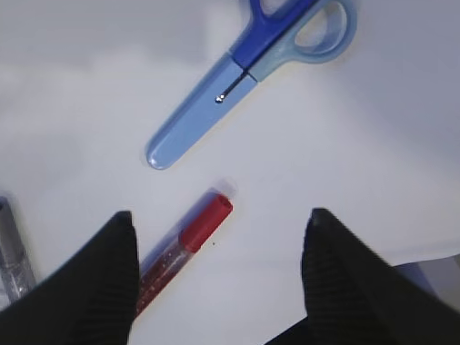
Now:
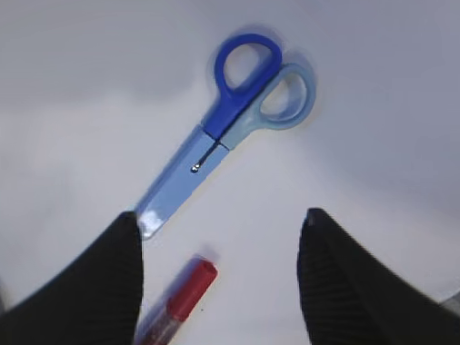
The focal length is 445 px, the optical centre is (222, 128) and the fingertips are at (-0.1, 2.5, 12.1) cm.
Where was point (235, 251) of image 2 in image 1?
[252, 187]
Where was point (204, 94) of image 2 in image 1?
[237, 19]
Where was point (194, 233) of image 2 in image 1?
[212, 166]
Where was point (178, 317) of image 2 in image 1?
[190, 248]
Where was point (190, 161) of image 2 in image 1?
[215, 90]
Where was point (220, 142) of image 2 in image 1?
[248, 73]
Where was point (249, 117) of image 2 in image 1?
[282, 48]
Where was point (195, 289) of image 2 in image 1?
[208, 223]
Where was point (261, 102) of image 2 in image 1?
[296, 32]
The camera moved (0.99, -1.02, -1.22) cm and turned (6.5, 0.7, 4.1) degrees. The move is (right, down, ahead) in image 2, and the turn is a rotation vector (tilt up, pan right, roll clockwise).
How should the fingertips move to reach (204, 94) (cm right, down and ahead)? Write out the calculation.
In image 1: (237, 19)
Lens distortion: small
With the camera's turn undone = (237, 19) rotated by (-6.5, -0.7, -4.1) degrees = (225, 71)
Shift in y = 71 - 94 = -23 px
Pixels from centre = 71 - 128 = -57 px
Depth = (focal length × move down - pixels from centre × move ahead) / shift = (445 × (-1.02) - (-57) × (-1.22)) / (-23) = (-453.9 - 69.54) / (-23) = -523.44 / (-23) = 22.8 cm
Right of the camera = (x - centre x) × depth / focal length = (204 - 222) × 22.8 / 445 = -0.9 cm
Down from the camera = (y - centre y) × depth / focal length = (94 - 128) × 22.8 / 445 = -1.7 cm
From the fingertips = (right, down, depth) - fingertips = (-0.9, -1.7, 22.8) - (-0.1, 2.5, 12.1) = (-0.8, -4.2, 10.7) cm
Would the fingertips close on that exact spot? no
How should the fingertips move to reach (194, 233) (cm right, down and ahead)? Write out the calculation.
In image 1: (212, 166)
Lens distortion: small
With the camera's turn undone = (212, 166) rotated by (-6.5, -0.7, -4.1) degrees = (211, 218)
Shift in x = 211 - 194 = 17 px
Pixels from centre = 211 - 222 = -11 px
Depth = (focal length × move right - pixels from centre × move ahead) / shift = (445 × 0.99 - (-11) × (-1.22)) / 17 = (440.55 - 13.42) / 17 = 427.13 / 17 = 25.1 cm
Right of the camera = (x - centre x) × depth / focal length = (194 - 222) × 25.1 / 445 = -1.6 cm
Down from the camera = (y - centre y) × depth / focal length = (233 - 128) × 25.1 / 445 = 5.9 cm
From the fingertips = (right, down, depth) - fingertips = (-1.6, 5.9, 25.1) - (-0.1, 2.5, 12.1) = (-1.5, 3.4, 13.0) cm
Would the fingertips close on that exact spot? no
